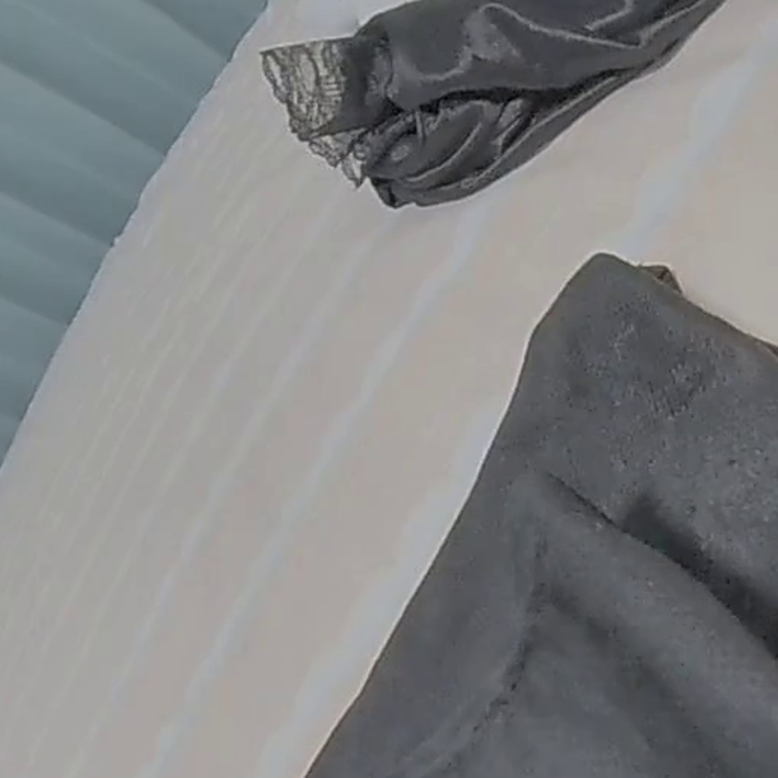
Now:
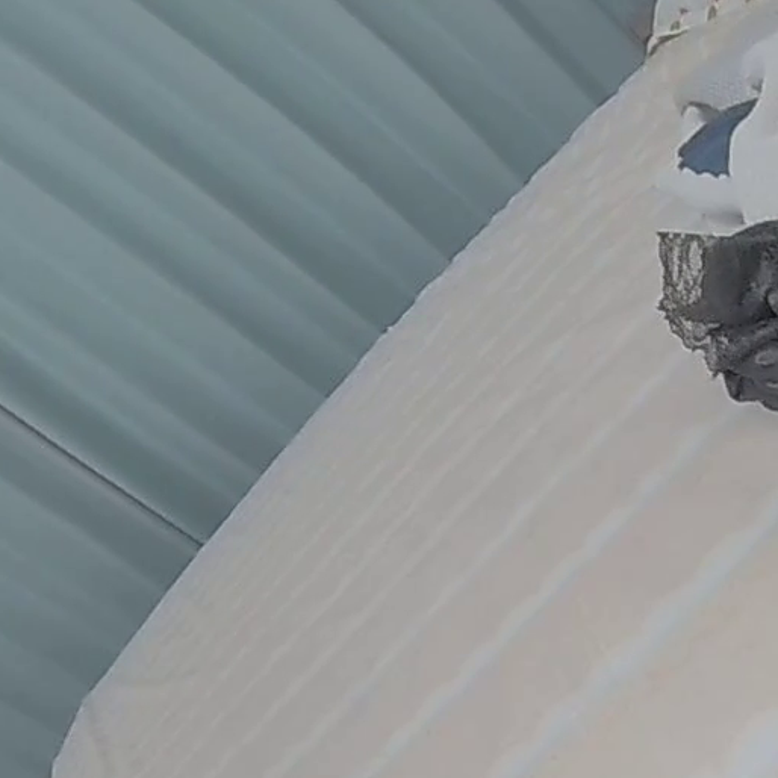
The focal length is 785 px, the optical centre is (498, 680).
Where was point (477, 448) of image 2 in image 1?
[189, 332]
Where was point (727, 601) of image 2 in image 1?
[387, 400]
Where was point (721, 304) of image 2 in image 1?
[350, 112]
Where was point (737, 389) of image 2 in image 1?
[389, 195]
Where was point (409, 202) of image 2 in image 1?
[127, 113]
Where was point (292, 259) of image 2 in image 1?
[12, 196]
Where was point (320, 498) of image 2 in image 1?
[71, 429]
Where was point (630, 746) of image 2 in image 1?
[317, 568]
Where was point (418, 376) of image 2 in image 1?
[143, 280]
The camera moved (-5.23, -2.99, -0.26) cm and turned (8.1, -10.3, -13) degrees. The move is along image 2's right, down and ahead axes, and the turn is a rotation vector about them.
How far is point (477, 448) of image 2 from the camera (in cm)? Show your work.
In image 1: (189, 332)
Lens distortion: too large to triangulate
Depth by eye: about 54.7 cm
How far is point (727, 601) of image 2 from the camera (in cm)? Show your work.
In image 1: (387, 400)
Lens distortion: too large to triangulate
Depth by eye: about 26.6 cm
